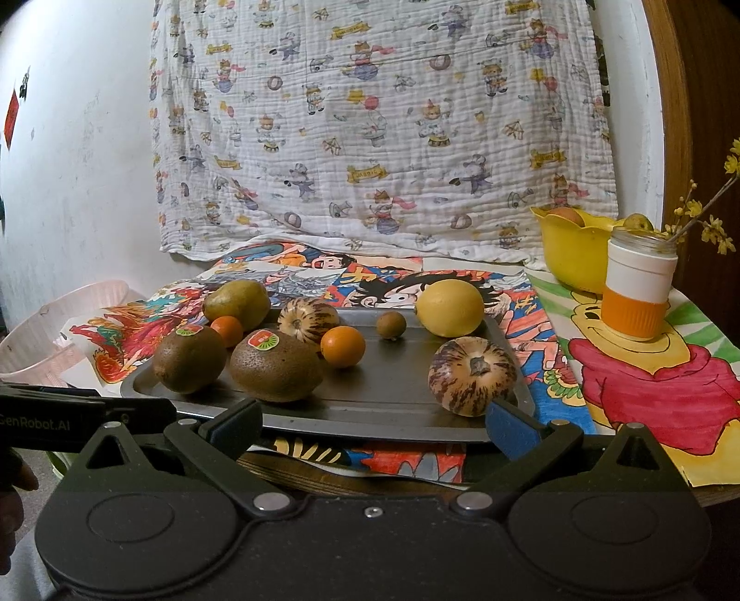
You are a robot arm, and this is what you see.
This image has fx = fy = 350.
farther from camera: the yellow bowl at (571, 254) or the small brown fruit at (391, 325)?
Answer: The yellow bowl
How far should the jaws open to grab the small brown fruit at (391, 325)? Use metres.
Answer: 0.028m
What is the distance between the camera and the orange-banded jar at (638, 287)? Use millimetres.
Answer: 267mm
